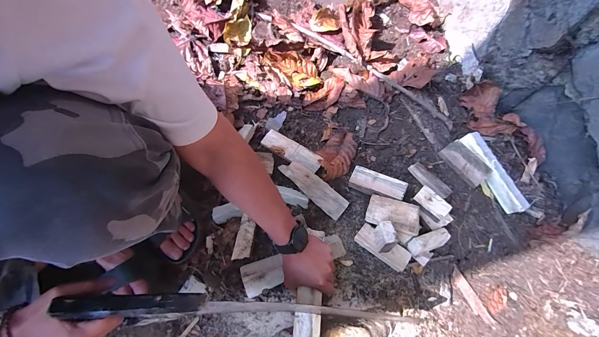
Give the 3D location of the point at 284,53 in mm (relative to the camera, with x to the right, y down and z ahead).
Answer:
(-40, -299, 682)

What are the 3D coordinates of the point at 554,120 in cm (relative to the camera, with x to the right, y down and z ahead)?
(54.3, -10.3, 55.8)

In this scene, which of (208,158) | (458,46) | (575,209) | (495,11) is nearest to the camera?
(208,158)

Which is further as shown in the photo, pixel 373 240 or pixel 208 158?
pixel 373 240

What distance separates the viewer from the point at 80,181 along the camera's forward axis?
0.171m

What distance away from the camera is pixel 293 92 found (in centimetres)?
68.5

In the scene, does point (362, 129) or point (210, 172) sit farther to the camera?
point (362, 129)

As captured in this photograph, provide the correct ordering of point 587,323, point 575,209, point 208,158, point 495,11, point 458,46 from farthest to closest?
point 458,46
point 495,11
point 575,209
point 587,323
point 208,158

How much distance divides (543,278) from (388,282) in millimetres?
296

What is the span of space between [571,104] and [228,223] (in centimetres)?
73.6

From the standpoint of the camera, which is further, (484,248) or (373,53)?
(373,53)

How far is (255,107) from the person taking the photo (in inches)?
26.63

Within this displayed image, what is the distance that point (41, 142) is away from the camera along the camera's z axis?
0.161m

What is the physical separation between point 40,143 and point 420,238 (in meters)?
0.545

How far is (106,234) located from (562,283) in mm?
728

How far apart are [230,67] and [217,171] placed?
463mm

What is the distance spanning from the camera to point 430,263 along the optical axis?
1.765 ft

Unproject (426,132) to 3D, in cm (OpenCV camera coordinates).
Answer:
(31.1, -8.8, 64.0)

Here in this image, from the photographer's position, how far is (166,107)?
0.250 m

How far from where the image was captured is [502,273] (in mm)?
523

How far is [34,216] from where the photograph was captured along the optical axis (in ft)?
0.518

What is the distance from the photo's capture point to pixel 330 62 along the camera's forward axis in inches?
29.54

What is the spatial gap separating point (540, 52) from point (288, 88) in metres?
0.547
